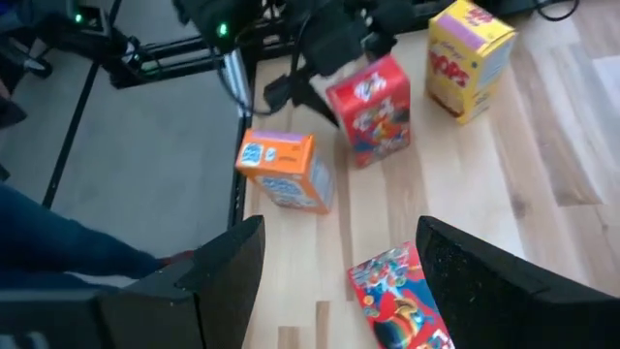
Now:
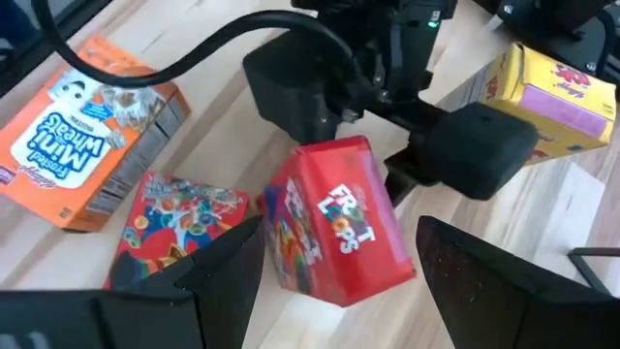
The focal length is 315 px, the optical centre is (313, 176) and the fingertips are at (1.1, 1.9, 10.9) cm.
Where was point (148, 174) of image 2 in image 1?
[350, 271]
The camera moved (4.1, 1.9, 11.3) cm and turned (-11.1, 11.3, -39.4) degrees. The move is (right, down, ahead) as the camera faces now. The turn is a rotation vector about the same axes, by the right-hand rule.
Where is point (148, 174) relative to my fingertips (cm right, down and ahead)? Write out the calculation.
In image 1: (350, 271)
Lens distortion: small
With the camera's turn undone = (350, 271) rotated by (11.1, -11.3, 39.4) degrees = (245, 194)
Disparity in x = 245 − 148 = 97 px
Pixels from centre = 245 − 313 = -68 px
Depth = (focal length × move right − pixels from centre × move ahead) / disparity = (315 × 4.1 − (-68) × 11.3) / 97 = (1291.5 − (-768.4)) / 97 = 2059.9 / 97 = 21.2 cm
Right of the camera = (x − centre x) × depth / focal length = (148 − 313) × 21.2 / 315 = -11.1 cm
Down from the camera = (y − centre y) × depth / focal length = (174 − 176) × 21.2 / 315 = -0.1 cm
Offset = (right, down, depth) − fingertips = (-11.1, -0.1, 21.2) − (1.1, 1.9, 10.9) = (-12.2, -2.0, 10.3) cm
If I closed now, would that point be between the fingertips? no
